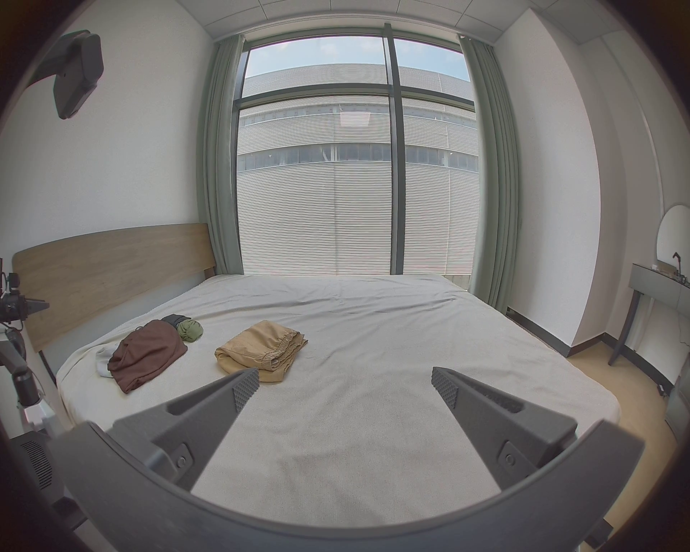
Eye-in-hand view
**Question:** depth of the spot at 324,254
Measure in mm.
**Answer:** 1572 millimeters

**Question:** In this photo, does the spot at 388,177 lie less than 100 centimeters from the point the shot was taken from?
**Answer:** no

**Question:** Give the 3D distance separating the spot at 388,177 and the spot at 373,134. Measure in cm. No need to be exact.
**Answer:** 41 centimeters

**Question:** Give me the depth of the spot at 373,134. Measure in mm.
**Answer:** 1358 millimeters

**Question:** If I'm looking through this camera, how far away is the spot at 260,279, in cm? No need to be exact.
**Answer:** 138 centimeters

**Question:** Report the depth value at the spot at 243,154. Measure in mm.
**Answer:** 1386 millimeters

